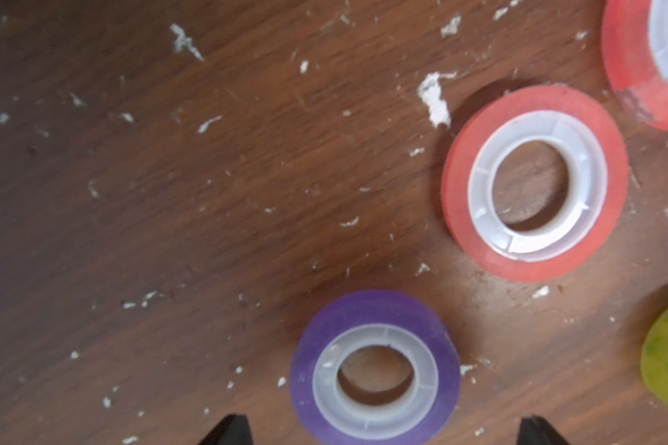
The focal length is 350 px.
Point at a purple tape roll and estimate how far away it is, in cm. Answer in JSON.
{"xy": [377, 315], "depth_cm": 10.4}
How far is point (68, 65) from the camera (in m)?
0.09
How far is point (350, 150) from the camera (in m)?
0.10
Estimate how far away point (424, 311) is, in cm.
10.8
